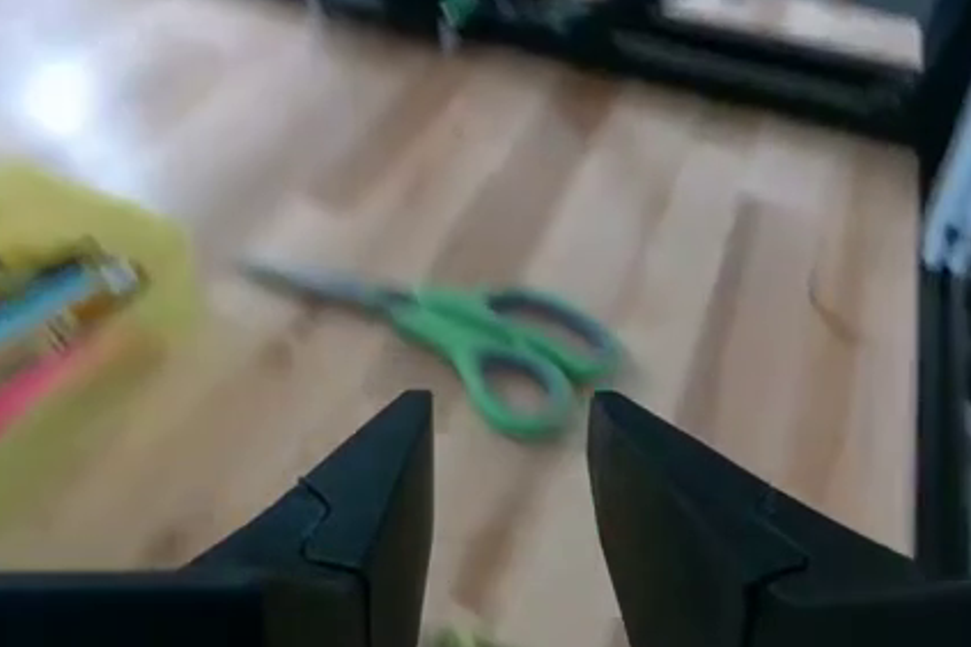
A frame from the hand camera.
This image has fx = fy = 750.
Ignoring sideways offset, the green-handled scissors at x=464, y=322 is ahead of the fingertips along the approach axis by 225 millimeters.
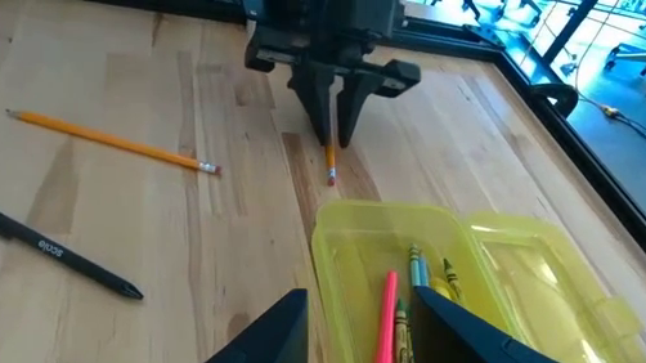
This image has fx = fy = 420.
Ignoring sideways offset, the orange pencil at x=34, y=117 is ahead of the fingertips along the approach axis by 280 millimeters.
